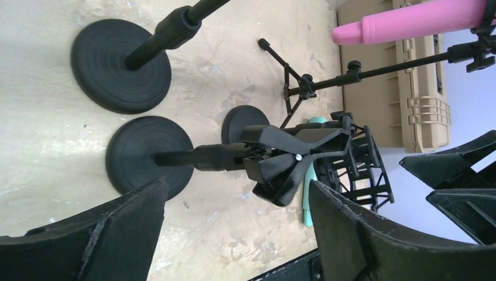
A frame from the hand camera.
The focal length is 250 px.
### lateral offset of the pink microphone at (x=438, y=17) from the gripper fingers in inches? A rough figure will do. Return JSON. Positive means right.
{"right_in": 8}

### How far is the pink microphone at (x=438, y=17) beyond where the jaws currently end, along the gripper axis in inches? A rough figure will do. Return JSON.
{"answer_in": 7}

